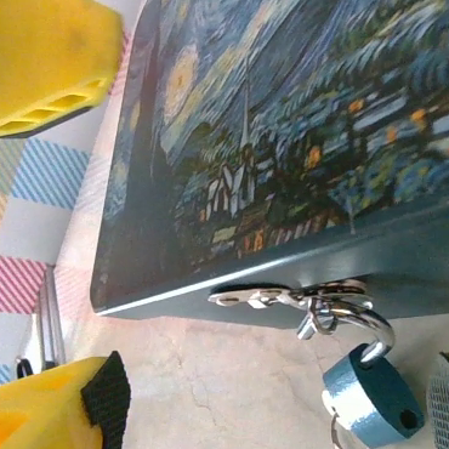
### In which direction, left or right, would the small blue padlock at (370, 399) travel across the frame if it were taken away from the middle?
Right

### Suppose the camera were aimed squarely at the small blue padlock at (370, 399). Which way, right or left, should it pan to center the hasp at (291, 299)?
Left

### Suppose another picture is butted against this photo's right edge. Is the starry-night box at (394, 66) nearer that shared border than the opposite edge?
Yes

